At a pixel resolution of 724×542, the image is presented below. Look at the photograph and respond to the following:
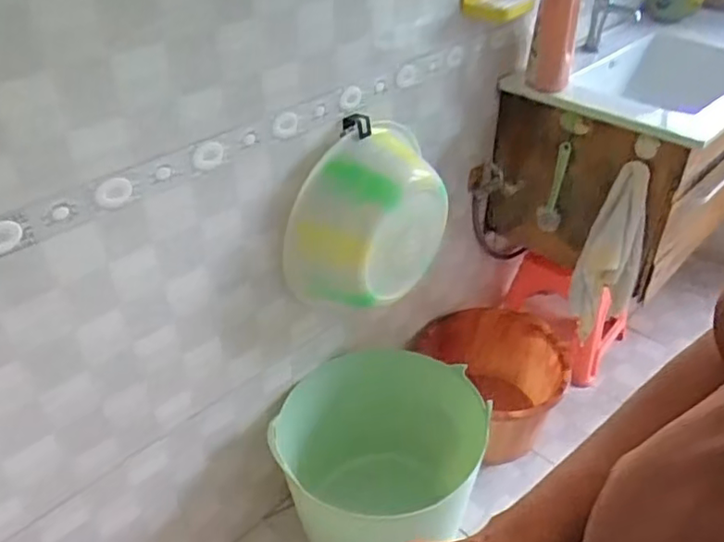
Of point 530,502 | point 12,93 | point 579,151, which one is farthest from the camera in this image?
point 579,151

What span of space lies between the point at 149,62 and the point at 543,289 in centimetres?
119.9

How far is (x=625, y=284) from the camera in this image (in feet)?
4.027

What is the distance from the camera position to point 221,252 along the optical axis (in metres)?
0.989

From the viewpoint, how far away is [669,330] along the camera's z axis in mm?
1644

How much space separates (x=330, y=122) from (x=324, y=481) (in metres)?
0.847

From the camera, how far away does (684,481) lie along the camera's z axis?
0.246 meters

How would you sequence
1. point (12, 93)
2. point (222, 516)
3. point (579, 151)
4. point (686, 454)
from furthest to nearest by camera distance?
point (222, 516) > point (579, 151) > point (12, 93) > point (686, 454)

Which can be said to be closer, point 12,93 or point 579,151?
point 12,93

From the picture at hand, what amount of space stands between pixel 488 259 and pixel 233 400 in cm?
69.1

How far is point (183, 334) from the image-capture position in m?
1.030

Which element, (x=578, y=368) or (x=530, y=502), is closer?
(x=530, y=502)

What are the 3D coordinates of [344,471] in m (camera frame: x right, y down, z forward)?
(-0.040, 0.464, 1.460)

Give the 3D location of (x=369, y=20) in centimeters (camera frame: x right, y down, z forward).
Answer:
(1.1, -36.1, 91.0)

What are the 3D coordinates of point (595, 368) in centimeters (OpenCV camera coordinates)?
(58.5, 24.5, 158.0)

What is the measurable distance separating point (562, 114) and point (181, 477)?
97.2 cm

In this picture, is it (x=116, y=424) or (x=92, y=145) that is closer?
(x=92, y=145)

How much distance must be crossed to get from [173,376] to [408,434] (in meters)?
0.680

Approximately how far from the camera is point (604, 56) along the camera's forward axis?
50.00 inches

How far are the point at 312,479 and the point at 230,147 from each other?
2.766 feet

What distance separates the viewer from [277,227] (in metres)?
1.026

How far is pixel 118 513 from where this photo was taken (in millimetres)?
1112

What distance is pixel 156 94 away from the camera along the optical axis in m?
0.760
